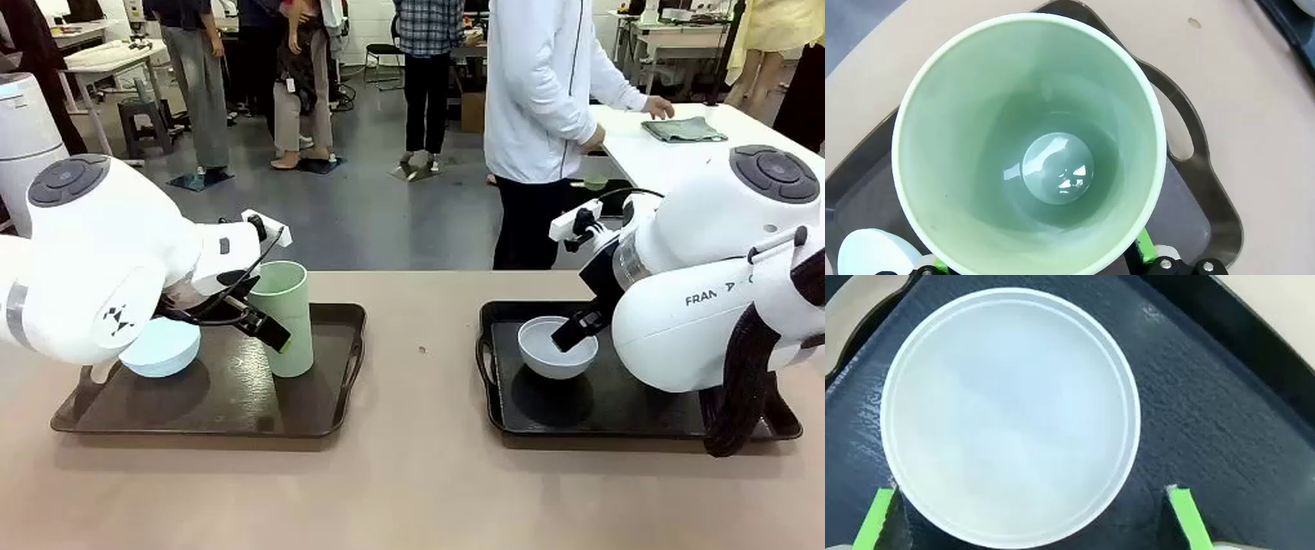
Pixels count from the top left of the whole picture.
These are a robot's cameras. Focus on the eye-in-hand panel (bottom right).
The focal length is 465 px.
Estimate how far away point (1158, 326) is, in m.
0.272
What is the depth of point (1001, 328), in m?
0.219
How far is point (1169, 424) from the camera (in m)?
0.261
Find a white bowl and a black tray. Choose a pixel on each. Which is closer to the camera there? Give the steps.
White bowl: at (1012, 416), depth ≈ 24.2 cm
Black tray: at (1225, 419), depth ≈ 26.8 cm
Depths: 24.2 < 26.8
Closer: white bowl
